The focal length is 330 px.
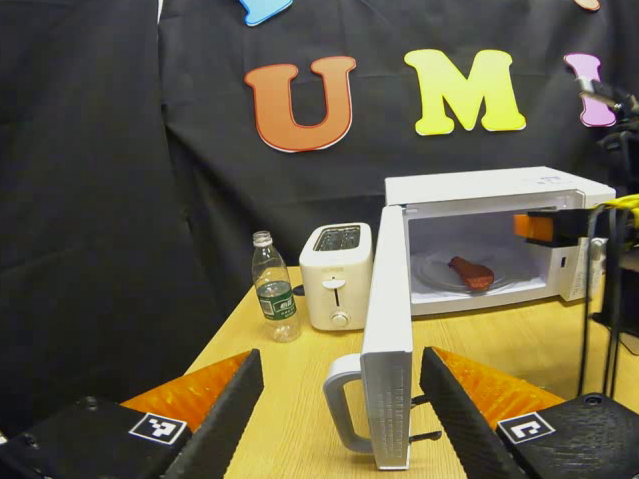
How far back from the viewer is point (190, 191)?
2.799 feet

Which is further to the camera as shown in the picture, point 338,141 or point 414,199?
point 338,141

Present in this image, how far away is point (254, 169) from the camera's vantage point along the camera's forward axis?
83.2 centimetres

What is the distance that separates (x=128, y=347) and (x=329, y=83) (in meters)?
0.98

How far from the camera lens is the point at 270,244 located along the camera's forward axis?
487mm

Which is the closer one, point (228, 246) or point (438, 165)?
point (438, 165)

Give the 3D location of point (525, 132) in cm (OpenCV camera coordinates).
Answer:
(59.0, -34.4, 73.3)

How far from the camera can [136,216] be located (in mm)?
740

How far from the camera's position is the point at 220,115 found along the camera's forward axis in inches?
31.28

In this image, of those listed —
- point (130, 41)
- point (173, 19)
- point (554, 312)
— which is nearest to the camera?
point (554, 312)

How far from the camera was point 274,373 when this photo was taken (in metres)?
0.45

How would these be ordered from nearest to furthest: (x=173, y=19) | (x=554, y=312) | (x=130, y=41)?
(x=554, y=312) → (x=130, y=41) → (x=173, y=19)

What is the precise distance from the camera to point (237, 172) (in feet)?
2.73

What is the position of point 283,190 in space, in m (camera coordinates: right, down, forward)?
(-0.098, -0.148, 0.844)

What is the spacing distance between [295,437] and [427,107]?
0.87 metres

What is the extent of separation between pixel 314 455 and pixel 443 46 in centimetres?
105.0

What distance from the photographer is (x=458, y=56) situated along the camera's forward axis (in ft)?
2.30

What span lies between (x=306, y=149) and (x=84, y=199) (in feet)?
1.97

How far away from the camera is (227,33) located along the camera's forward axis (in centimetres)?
72.6

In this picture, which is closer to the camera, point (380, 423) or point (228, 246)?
point (380, 423)

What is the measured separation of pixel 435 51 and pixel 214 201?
31.40 inches

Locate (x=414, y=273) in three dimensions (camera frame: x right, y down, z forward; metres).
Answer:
(0.188, 0.079, 0.613)

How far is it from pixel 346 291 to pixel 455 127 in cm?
60.8
